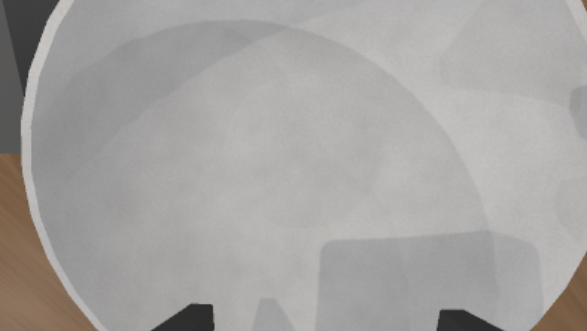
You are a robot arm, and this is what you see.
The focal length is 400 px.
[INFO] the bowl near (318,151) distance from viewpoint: 7.3 in.
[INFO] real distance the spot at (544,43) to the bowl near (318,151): 3.6 in.
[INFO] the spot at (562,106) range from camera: 5.1 in.
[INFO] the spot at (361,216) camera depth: 7.6 in.
